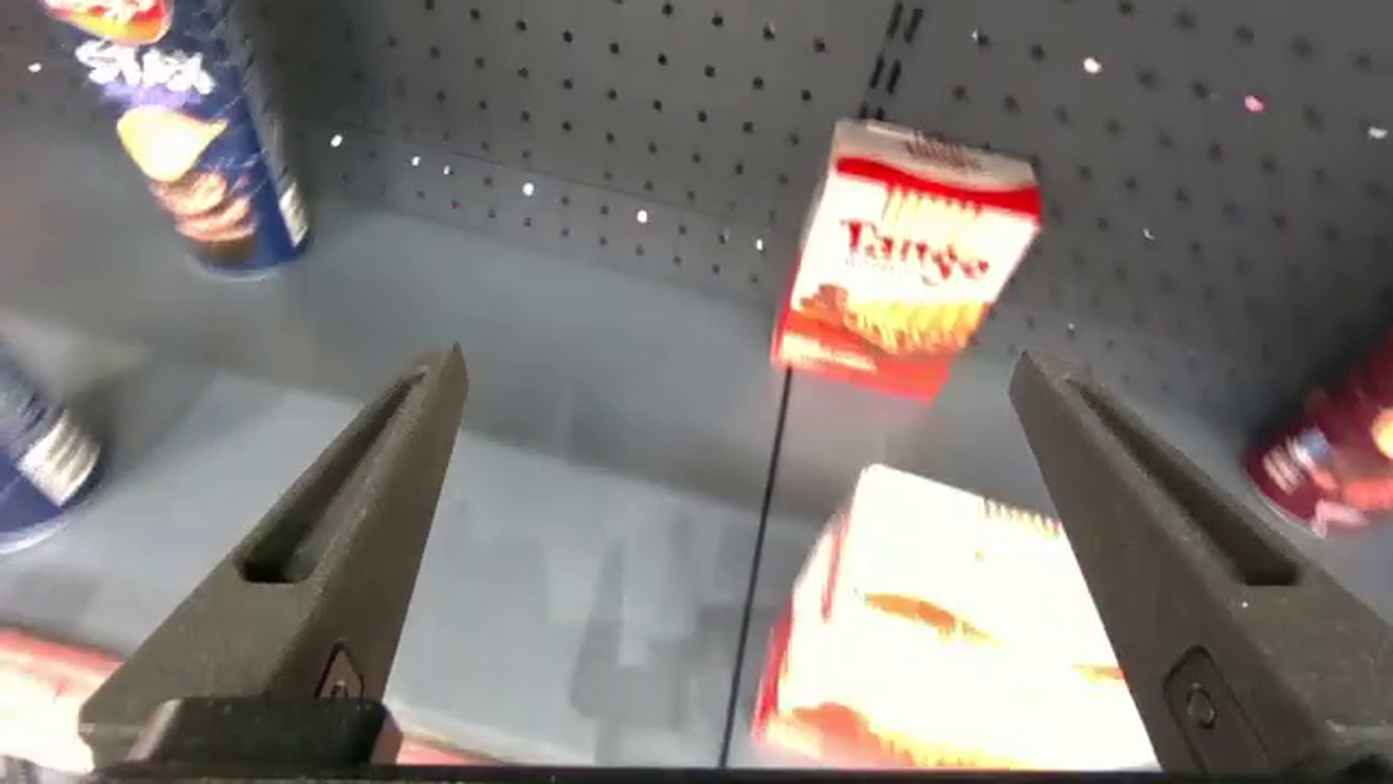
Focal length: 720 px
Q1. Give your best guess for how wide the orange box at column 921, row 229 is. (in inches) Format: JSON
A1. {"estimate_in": 4.3}

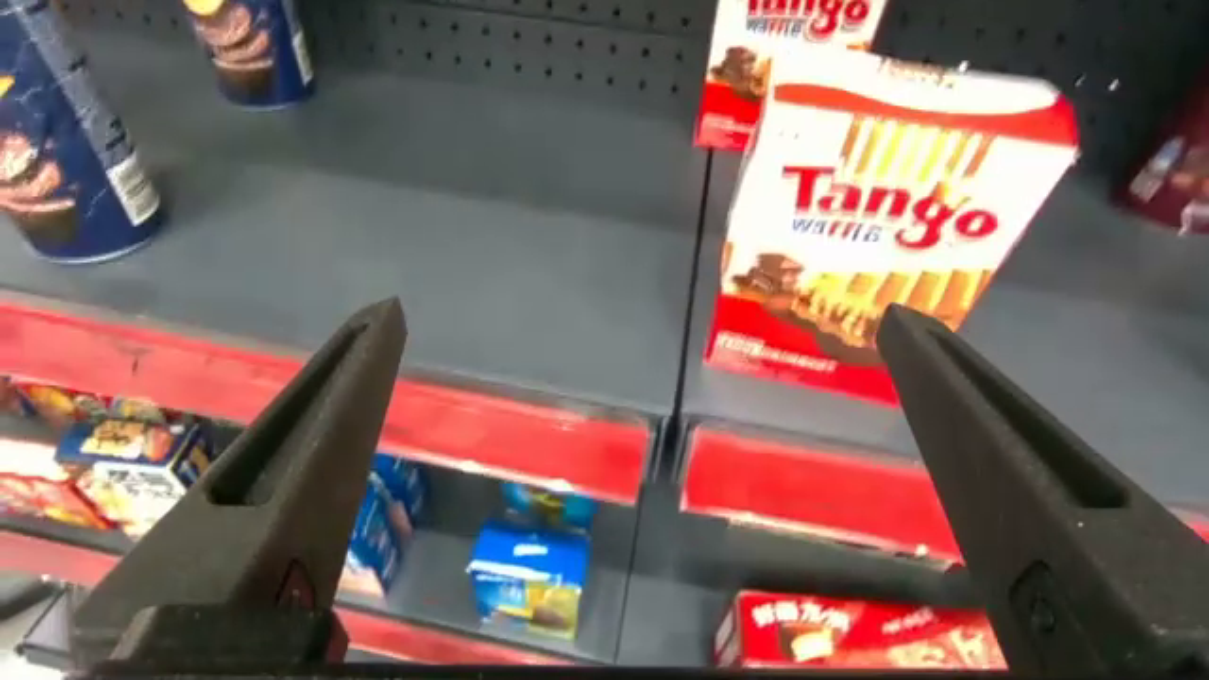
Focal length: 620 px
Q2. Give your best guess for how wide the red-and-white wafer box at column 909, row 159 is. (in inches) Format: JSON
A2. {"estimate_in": 4.1}

